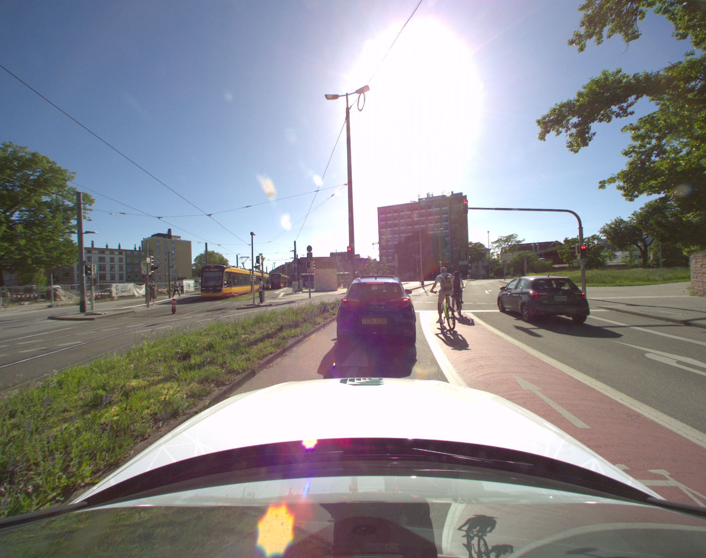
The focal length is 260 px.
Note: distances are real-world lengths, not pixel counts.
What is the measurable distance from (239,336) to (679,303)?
17443mm

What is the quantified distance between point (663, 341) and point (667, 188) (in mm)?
10824

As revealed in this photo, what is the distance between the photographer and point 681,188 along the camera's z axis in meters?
11.1

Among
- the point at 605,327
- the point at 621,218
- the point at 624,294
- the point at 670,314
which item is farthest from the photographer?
the point at 621,218

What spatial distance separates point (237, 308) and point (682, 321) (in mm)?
18418

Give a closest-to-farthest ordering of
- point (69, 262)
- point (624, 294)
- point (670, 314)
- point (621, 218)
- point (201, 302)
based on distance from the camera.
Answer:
1. point (670, 314)
2. point (624, 294)
3. point (201, 302)
4. point (69, 262)
5. point (621, 218)

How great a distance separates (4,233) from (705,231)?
194 ft

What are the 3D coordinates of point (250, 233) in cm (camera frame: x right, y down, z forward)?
(-686, -278, 1695)

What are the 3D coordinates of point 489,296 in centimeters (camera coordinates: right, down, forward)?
(894, 129, 1800)

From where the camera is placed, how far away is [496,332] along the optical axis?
7106 mm

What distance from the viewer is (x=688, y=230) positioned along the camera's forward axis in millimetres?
11798

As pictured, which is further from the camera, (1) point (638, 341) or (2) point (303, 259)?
(2) point (303, 259)

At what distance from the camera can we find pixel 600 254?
7361 cm

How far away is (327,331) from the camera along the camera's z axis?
299 inches

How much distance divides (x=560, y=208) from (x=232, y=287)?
1102 inches

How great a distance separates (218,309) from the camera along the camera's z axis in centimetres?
1630

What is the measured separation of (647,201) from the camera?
41.8ft

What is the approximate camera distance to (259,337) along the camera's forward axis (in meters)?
6.13

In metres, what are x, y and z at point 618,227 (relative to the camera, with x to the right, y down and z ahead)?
(43.16, -8.18, 43.76)

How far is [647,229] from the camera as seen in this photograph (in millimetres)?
13512

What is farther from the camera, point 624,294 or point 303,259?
point 303,259

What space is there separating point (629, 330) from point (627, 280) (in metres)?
23.5

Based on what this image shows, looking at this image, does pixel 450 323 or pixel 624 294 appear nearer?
pixel 450 323
